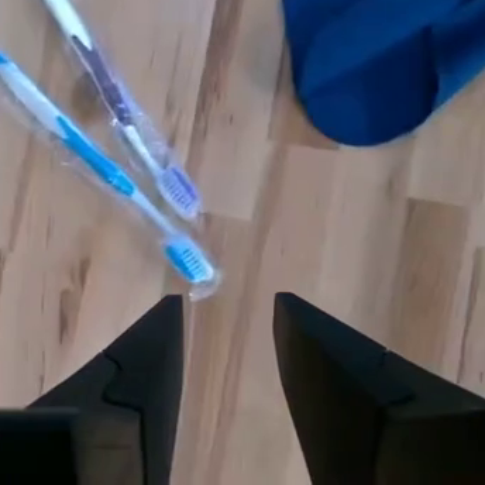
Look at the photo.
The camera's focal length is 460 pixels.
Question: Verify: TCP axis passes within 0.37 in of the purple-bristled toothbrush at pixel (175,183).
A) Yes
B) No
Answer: B

